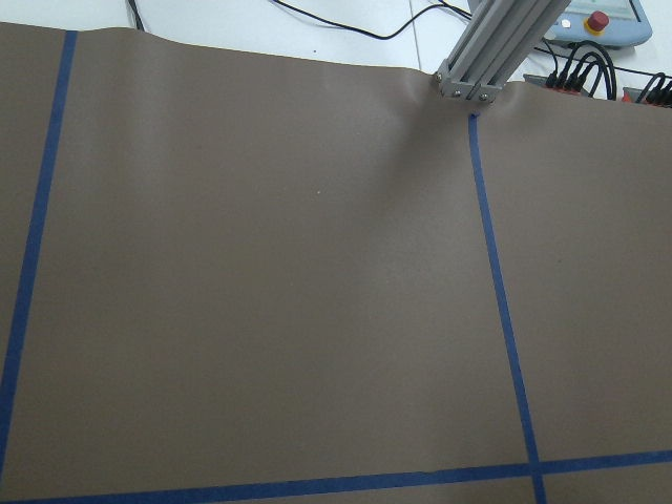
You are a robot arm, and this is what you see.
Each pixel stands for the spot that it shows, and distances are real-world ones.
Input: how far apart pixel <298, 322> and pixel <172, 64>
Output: 0.274 m
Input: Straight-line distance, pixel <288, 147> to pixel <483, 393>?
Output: 0.283 m
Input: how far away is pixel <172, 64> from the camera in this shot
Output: 0.462 m
